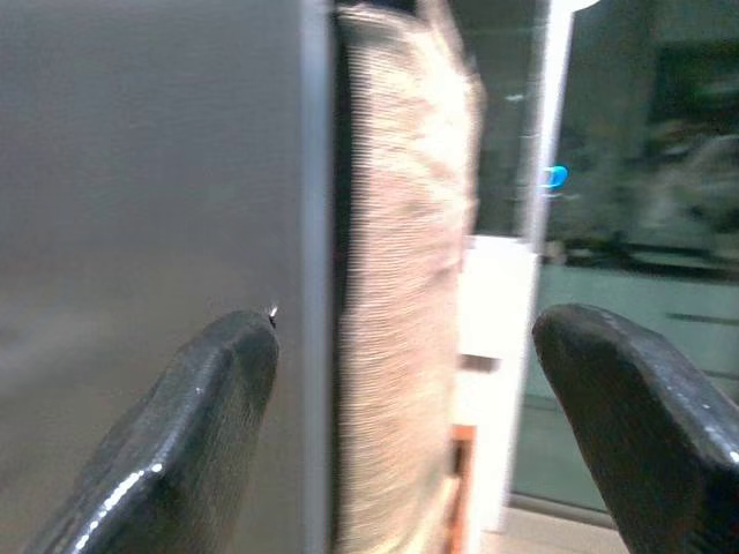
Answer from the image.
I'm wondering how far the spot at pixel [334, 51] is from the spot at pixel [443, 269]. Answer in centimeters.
13.1
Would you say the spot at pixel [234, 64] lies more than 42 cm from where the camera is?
No
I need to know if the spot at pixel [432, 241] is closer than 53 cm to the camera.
Yes
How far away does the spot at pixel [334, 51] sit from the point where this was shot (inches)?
7.0
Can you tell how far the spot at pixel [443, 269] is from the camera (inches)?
10.5
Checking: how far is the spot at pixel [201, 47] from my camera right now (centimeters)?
18.6
